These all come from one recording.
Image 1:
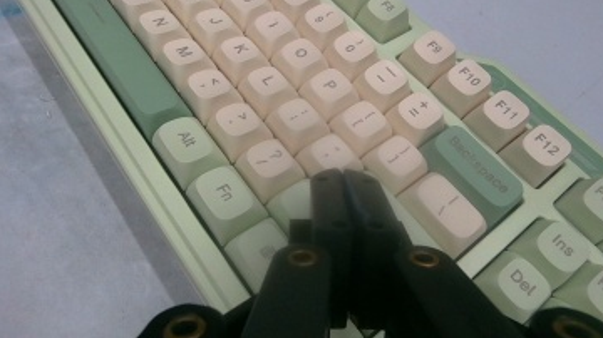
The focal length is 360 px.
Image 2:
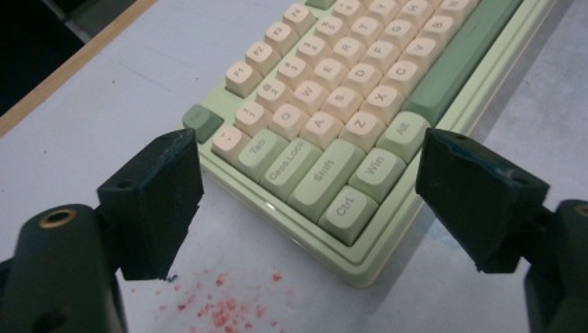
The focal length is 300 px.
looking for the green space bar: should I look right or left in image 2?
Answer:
Right
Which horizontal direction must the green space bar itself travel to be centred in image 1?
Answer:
Right
